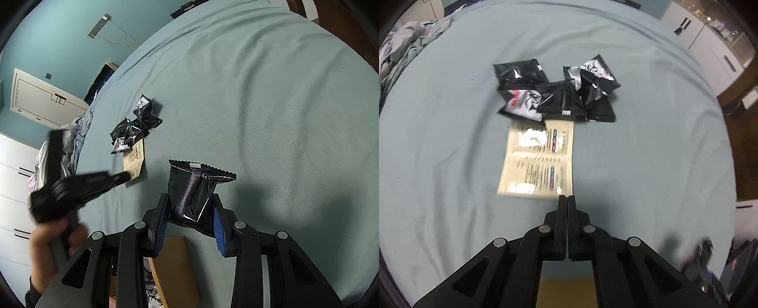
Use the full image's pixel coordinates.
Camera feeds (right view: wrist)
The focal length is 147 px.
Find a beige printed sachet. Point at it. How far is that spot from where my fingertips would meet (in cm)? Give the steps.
Where the fingertips would meet: at (566, 199), depth ≈ 13.1 cm
Beige printed sachet: at (540, 163), depth ≈ 16.3 cm
Forward = object depth - fingertip depth = 16.3 - 13.1 = 3.2 cm
Right of the fingertips ≈ -3.0 cm
Down from the fingertips ≈ -3.2 cm
Total distance = √(forward² + right² + down²) = √(3.2² + (-3.0)² + (-3.2)²) = 5.4 cm
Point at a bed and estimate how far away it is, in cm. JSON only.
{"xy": [450, 142], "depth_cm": 15.1}
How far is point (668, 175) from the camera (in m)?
0.182
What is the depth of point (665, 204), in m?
0.174
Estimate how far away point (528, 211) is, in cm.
15.2
